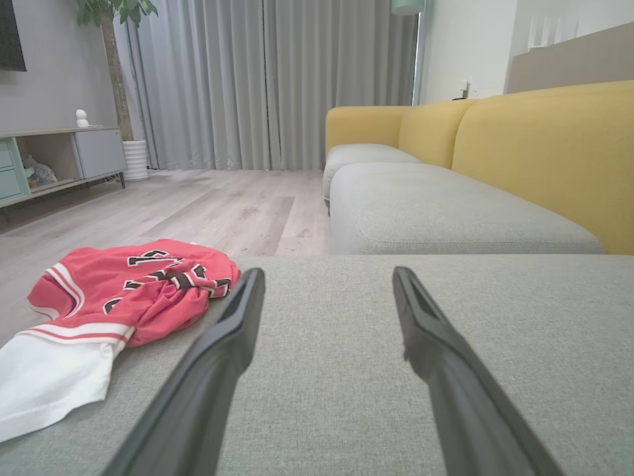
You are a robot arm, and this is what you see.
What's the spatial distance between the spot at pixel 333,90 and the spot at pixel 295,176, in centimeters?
107.7

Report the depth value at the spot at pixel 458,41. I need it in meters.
2.379

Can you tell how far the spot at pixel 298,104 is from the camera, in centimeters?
365.8

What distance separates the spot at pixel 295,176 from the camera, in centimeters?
343.6

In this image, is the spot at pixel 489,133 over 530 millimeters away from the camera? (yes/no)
yes

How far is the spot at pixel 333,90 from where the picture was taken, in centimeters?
360.8

